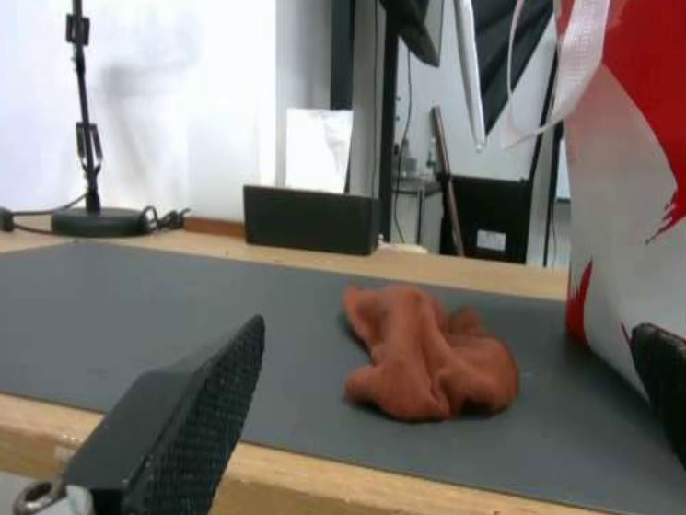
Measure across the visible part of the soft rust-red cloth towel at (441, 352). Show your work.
Physical size: about 9.7 cm
Opposite edges: (370, 354), (507, 351)
Size in pixels = sqrt((507 - 370)^2 + (354 - 351)^2) = 137 px
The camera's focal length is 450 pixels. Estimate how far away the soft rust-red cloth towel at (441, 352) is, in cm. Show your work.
Depth = focal length * physical size / size in pixels = 450 * 9.7 / 137 = 31.9 cm
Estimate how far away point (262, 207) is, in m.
0.795
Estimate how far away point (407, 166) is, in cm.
203.8
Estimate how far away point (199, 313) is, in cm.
44.5
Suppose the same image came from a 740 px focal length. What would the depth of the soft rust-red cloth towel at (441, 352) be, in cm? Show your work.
Depth = focal length * physical size / size in pixels = 740 * 9.7 / 137 = 52.4 cm
